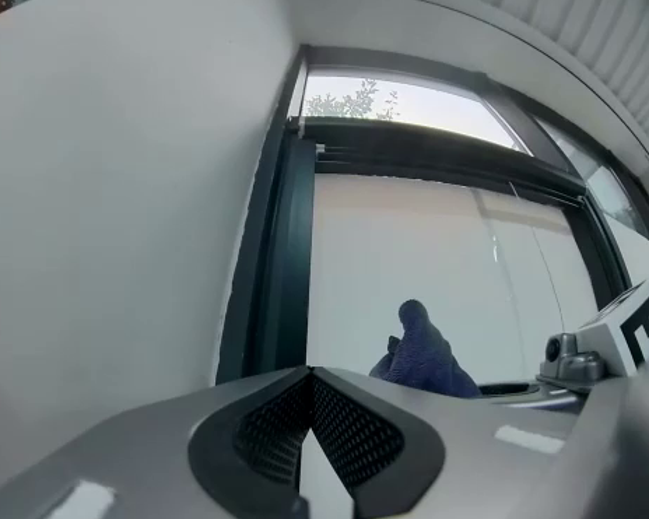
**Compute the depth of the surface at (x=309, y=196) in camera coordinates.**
31.3 centimetres

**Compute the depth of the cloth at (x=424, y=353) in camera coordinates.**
11.1 centimetres

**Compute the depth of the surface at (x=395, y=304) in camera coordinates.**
33.6 centimetres

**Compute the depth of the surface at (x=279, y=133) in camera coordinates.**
37.5 centimetres

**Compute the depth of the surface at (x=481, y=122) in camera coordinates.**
80.0 centimetres

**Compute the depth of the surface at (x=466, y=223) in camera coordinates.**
41.9 centimetres

